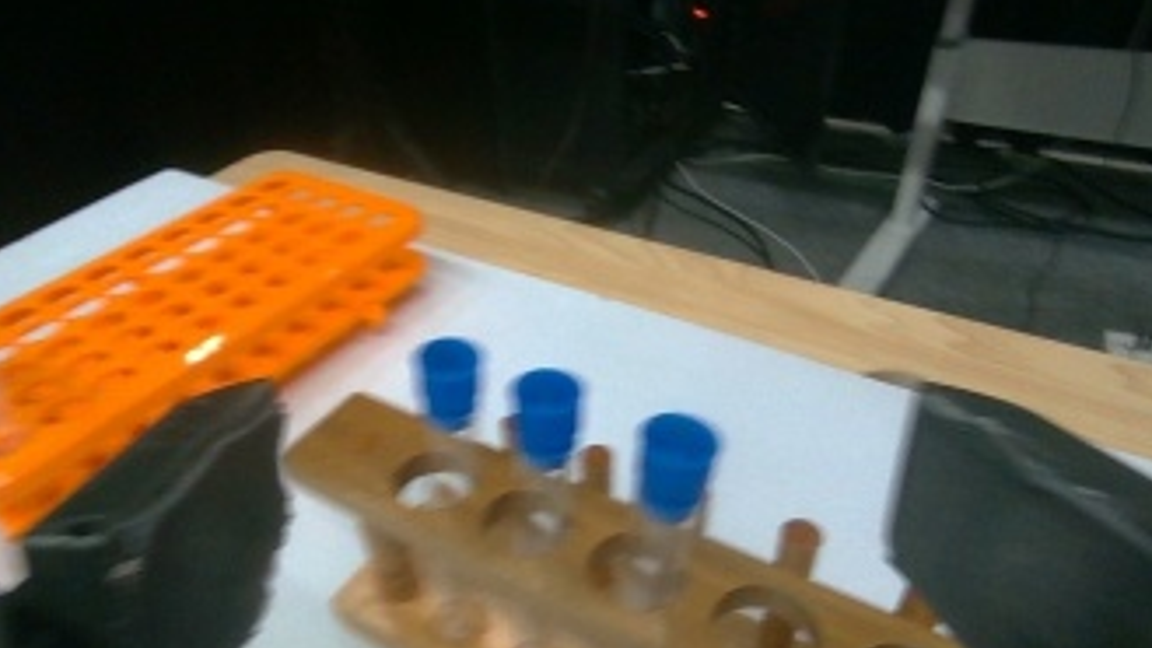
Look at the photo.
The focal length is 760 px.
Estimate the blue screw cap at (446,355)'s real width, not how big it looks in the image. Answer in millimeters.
13mm.
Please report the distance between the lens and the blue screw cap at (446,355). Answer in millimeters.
181mm.
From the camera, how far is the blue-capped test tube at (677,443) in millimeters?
152mm.
